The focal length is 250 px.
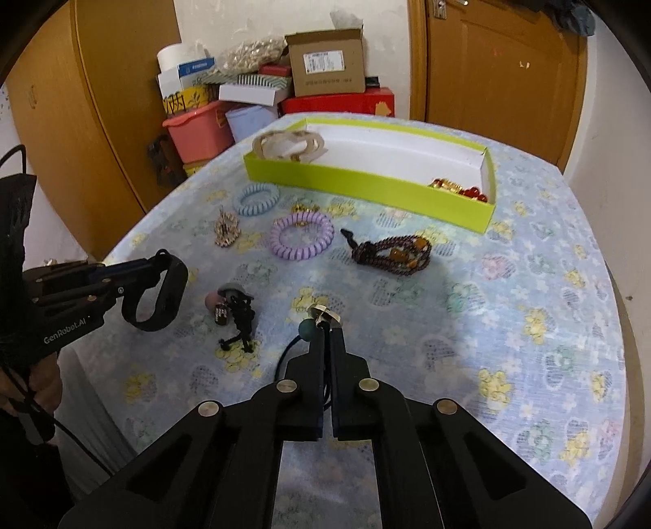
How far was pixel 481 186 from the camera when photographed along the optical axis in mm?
242

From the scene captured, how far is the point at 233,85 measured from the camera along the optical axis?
61.4 cm

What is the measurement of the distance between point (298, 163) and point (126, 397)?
266 mm

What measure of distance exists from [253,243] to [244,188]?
0.102 m

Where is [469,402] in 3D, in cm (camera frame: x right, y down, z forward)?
(8.5, 7.6, 11.4)

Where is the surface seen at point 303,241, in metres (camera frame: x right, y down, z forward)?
(-0.017, -0.026, 0.210)

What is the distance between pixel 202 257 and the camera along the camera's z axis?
21.2 centimetres

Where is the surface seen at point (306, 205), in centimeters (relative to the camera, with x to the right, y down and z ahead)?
(-1.8, -6.6, 24.1)

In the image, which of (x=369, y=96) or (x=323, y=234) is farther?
(x=369, y=96)

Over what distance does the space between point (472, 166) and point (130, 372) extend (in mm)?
434

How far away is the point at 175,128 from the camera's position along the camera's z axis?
677 millimetres

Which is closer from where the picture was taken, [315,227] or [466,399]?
[466,399]

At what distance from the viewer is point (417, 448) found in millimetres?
48

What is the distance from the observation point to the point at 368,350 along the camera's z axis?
0.144 m

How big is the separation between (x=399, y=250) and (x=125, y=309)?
0.213 meters

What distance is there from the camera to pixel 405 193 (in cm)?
20.8

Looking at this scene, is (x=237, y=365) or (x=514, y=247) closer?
(x=237, y=365)

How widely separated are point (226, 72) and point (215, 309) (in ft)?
2.701

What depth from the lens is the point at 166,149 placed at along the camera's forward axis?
28.29 inches

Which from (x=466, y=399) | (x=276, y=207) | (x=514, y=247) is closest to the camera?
(x=466, y=399)

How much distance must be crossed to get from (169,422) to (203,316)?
8.5 centimetres

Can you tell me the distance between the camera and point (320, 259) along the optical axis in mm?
194

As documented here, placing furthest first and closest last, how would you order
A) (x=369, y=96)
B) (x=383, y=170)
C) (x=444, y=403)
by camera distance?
(x=369, y=96)
(x=383, y=170)
(x=444, y=403)
